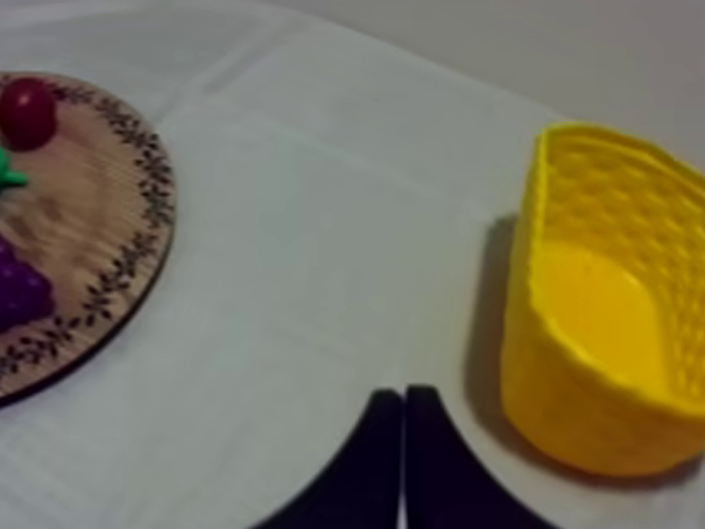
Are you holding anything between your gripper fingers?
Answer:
No, there is nothing visible between my gripper fingers.
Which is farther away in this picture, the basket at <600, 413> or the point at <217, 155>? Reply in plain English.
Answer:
The point at <217, 155> is farther.
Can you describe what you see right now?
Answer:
I see a white surface with a yellow basket on the right, part of a round wooden board with toy-like produce on the left, and dark gripper fingers at the bottom.
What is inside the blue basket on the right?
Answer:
The basket is yellow, not blue, and it looks empty.
